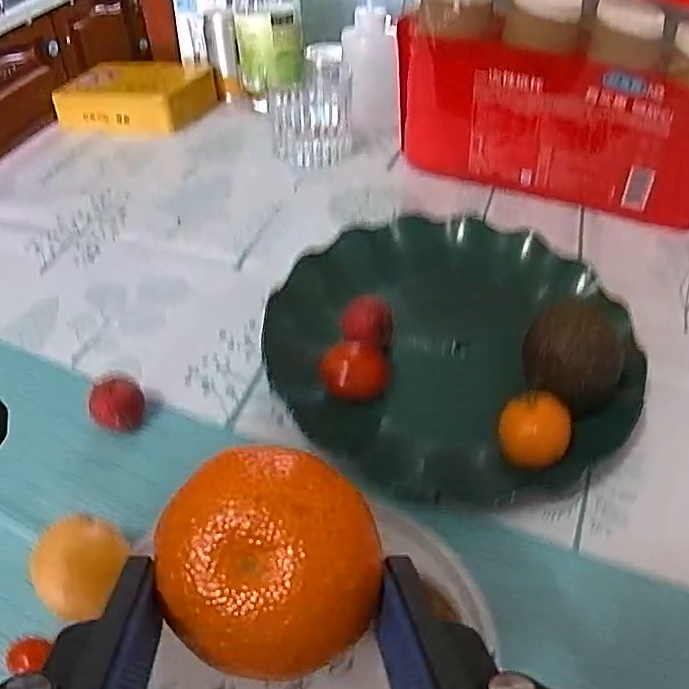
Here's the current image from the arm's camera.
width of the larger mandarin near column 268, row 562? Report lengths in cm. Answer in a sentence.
The width of the larger mandarin near column 268, row 562 is 4.4 cm.
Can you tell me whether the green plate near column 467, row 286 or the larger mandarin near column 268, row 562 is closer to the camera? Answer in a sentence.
When the green plate near column 467, row 286 and the larger mandarin near column 268, row 562 are compared by distance to the camera, the closer is the larger mandarin.
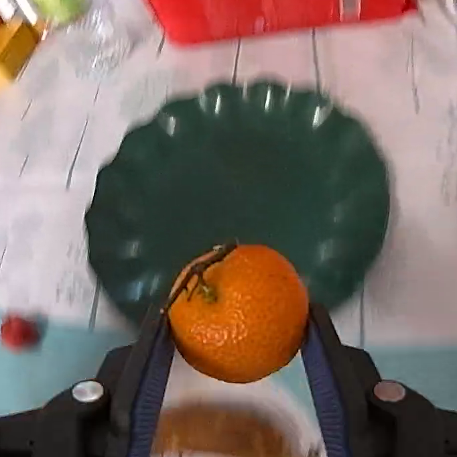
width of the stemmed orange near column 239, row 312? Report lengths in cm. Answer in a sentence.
The width of the stemmed orange near column 239, row 312 is 3.8 cm.
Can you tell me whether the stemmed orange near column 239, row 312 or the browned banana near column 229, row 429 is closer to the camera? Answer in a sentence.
When the stemmed orange near column 239, row 312 and the browned banana near column 229, row 429 are compared by distance to the camera, the closer is the stemmed orange.
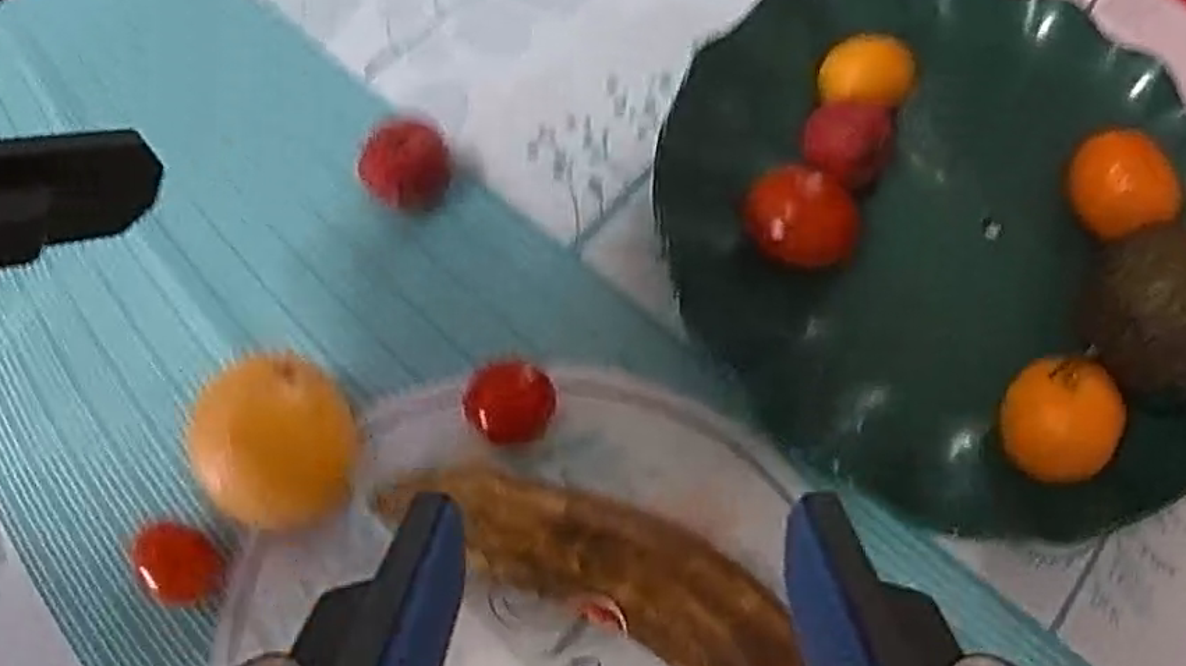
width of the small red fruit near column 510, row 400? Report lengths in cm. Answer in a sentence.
The width of the small red fruit near column 510, row 400 is 2.9 cm.
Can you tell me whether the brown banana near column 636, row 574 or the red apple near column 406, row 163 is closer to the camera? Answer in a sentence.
When the brown banana near column 636, row 574 and the red apple near column 406, row 163 are compared by distance to the camera, the closer is the brown banana.
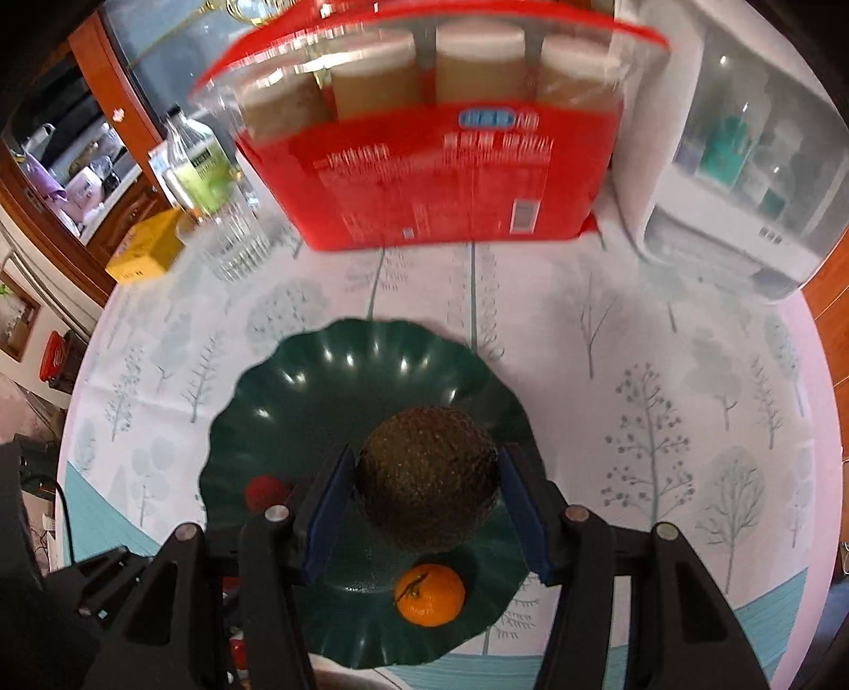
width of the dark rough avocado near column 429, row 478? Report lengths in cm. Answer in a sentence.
The width of the dark rough avocado near column 429, row 478 is 5.2 cm.
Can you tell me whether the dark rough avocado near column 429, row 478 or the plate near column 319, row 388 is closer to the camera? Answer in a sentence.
When the dark rough avocado near column 429, row 478 and the plate near column 319, row 388 are compared by distance to the camera, the closer is the dark rough avocado.
